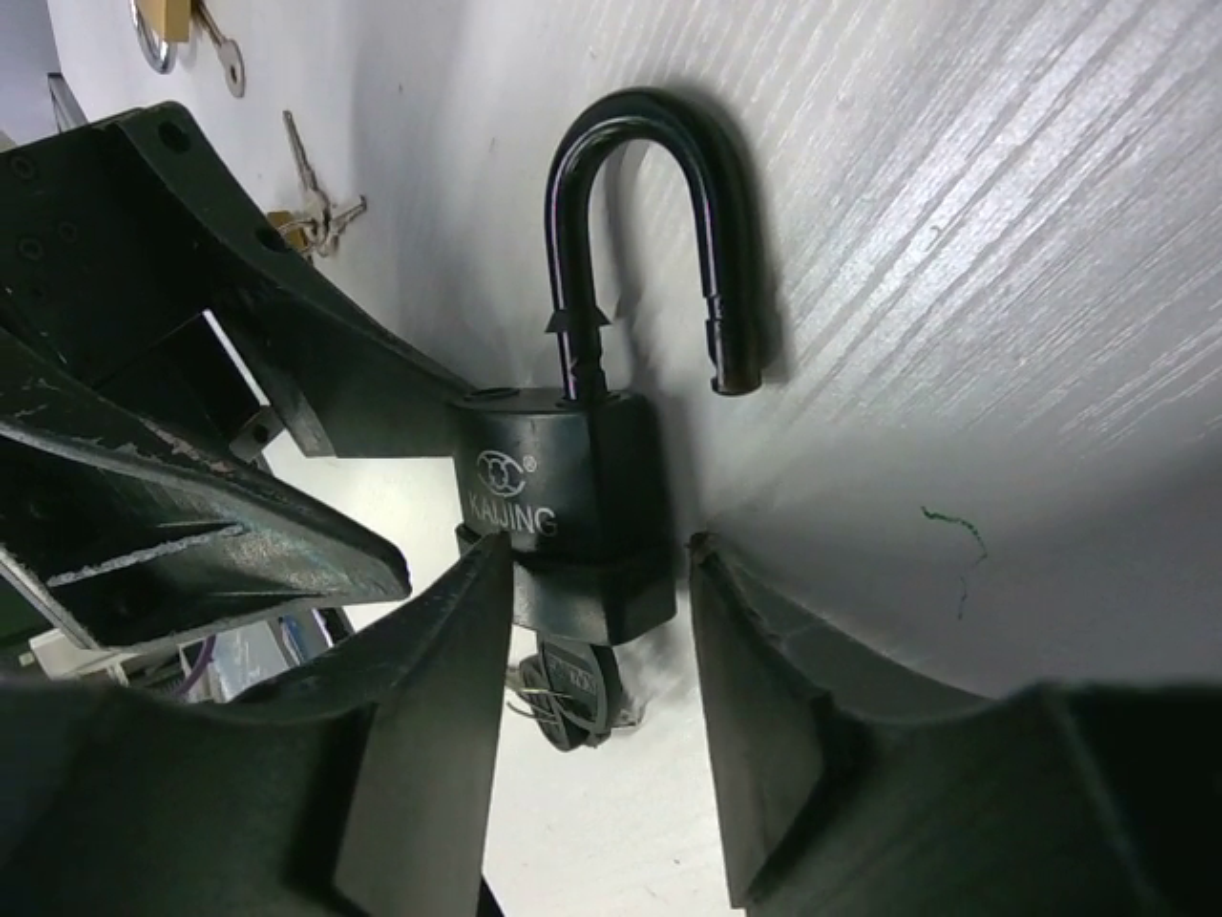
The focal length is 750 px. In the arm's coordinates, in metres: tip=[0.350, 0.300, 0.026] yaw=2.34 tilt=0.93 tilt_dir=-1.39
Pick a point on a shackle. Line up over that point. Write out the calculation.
Shackle: pixel (655, 115)
Spot straight below the gripper: (601, 545)
Gap right in the picture ≈ 0.005 m
Gap up in the picture ≈ 0.079 m
Picture right, in the arm's axes = (cos(yaw), sin(yaw)) = (cos(2.34), sin(2.34)) = (-0.696, 0.718)
Picture up, in the arm's axes = (-sin(yaw), cos(yaw)) = (-0.718, -0.696)
Move = gap right × picture right + gap up × picture up = 0.005 × (-0.696, 0.718) + 0.079 × (-0.718, -0.696) = (-0.060, -0.051) m
New position = tip + move = (0.350, 0.300) + (-0.060, -0.051) = (0.290, 0.249) m
Length of the move = √((-0.060)² + (-0.051)²) = 0.079 m
Lined up before the move (within 0.02 m)? 0.079 ≥ 0.02, so no
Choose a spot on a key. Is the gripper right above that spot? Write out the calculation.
Key: pixel (226, 48)
Spot straight below the gripper: (601, 545)
Gap right in the picture ≈ -0.225 m
Gap up in the picture ≈ 0.102 m
Picture right, in the arm's axes = (cos(yaw), sin(yaw)) = (cos(2.34), sin(2.34)) = (-0.696, 0.718)
Picture up, in the arm's axes = (-sin(yaw), cos(yaw)) = (-0.718, -0.696)
Move = gap right × picture right + gap up × picture up = -0.225 × (-0.696, 0.718) + 0.102 × (-0.718, -0.696) = (0.083, -0.233) m
New position = tip + move = (0.350, 0.300) + (0.083, -0.233) = (0.433, 0.067) m
Length of the move = √(0.083² + (-0.233)²) = 0.247 m
Lined up (within 0.02 m)? 0.247 ≥ 0.02, so no
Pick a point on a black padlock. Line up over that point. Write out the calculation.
Black padlock: pixel (562, 469)
Spot straight below the gripper: (601, 545)
Gap right in the picture ≈ -0.005 m
Gap up in the picture ≈ 0.018 m
Picture right, in the arm's axes = (cos(yaw), sin(yaw)) = (cos(2.34), sin(2.34)) = (-0.696, 0.718)
Picture up, in the arm's axes = (-sin(yaw), cos(yaw)) = (-0.718, -0.696)
Move = gap right × picture right + gap up × picture up = -0.005 × (-0.696, 0.718) + 0.018 × (-0.718, -0.696) = (-0.009, -0.016) m
New position = tip + move = (0.350, 0.300) + (-0.009, -0.016) = (0.341, 0.284) m
Length of the move = √((-0.009)² + (-0.016)²) = 0.018 m
Lined up before the move (within 0.02 m)? 0.018 < 0.02, so yes
